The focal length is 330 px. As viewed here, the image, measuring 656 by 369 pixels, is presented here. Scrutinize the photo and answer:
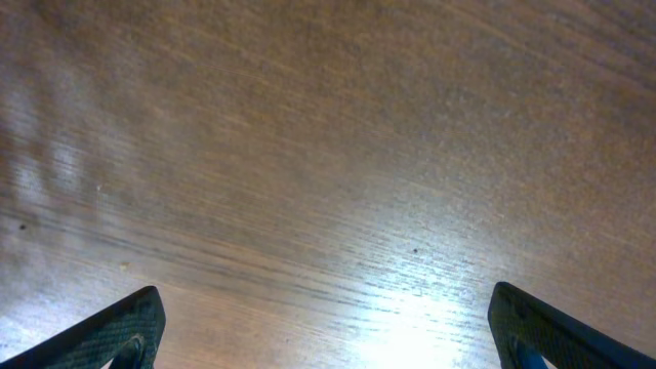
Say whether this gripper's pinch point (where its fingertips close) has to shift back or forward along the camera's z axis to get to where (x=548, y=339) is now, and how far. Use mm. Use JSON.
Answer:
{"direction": "back", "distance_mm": 25}

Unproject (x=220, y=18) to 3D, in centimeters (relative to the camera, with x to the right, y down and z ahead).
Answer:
(-4.4, -6.8, 13.5)

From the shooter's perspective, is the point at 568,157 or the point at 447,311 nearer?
the point at 568,157

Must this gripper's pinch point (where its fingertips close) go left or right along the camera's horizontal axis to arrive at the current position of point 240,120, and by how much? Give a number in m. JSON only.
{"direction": "left", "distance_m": 0.039}

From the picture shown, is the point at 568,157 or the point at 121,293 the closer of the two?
the point at 568,157

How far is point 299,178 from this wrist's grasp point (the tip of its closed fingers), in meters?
0.077

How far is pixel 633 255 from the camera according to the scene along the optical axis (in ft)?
0.595

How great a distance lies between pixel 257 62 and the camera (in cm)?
14.1

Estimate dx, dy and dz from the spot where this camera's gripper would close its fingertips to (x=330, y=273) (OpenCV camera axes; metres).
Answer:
(0.002, 0.014, 0.088)

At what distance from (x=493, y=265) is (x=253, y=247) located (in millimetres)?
131

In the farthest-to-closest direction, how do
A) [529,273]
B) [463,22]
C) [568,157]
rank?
[529,273] → [568,157] → [463,22]

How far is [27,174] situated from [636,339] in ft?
1.164

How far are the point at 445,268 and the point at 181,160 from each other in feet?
0.485

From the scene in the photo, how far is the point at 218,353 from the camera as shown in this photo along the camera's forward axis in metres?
0.206

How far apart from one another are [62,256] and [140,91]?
0.347 feet

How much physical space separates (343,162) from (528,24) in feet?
0.317

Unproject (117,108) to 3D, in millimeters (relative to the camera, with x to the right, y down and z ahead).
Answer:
(-95, -35, 148)

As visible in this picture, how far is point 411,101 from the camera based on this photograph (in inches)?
5.83

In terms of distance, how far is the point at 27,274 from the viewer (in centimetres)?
18.2

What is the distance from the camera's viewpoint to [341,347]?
20.5cm

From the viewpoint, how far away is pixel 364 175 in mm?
161

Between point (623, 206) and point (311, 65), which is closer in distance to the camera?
point (311, 65)

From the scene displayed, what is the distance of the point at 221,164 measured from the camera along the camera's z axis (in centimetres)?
15.9

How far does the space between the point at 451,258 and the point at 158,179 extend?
0.157 m

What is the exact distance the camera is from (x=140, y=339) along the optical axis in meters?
0.084

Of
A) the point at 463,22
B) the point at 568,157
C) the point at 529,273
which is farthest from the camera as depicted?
the point at 529,273

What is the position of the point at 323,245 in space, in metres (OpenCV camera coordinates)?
(-0.003, 0.032, 0.176)
